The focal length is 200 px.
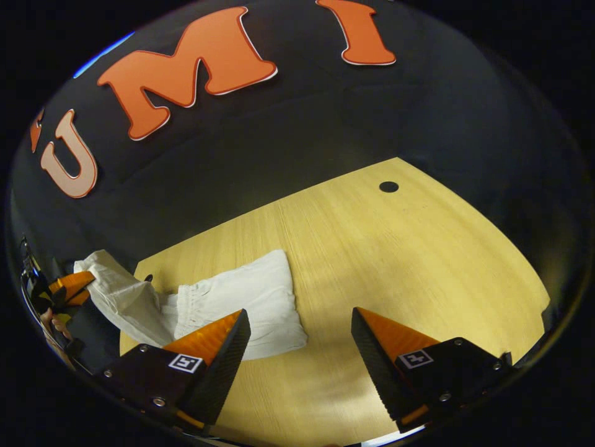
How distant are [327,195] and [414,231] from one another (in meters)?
0.27

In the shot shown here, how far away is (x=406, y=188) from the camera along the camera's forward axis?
47.0cm

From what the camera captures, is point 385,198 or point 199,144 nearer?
point 199,144

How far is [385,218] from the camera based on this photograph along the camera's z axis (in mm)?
422

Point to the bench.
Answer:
(393, 260)

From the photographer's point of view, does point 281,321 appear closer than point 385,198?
Yes

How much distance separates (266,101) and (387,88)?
12.87 inches

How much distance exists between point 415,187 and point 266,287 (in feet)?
1.53

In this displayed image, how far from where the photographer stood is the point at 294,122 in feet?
1.38

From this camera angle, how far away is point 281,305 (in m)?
0.32

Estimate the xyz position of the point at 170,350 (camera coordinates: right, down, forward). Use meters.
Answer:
(-0.072, 0.080, 0.071)

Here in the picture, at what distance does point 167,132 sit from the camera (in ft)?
1.11

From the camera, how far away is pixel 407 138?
0.52m

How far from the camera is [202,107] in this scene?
324 millimetres

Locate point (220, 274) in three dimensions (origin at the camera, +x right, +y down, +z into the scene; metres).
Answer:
(-0.182, 0.136, 0.434)

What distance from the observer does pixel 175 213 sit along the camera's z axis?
527 mm

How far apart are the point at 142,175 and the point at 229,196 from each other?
0.27 m

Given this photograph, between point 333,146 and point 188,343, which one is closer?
point 188,343

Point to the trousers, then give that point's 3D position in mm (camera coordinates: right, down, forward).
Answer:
(245,303), at (-101, 175, 344)
